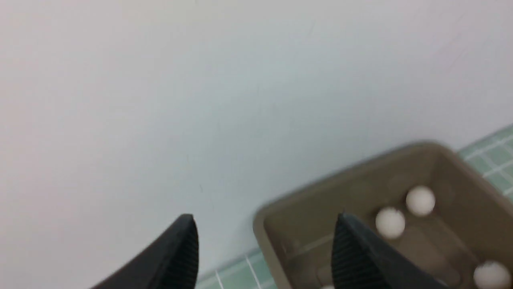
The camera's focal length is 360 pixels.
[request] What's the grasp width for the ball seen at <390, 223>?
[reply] 4.4 centimeters
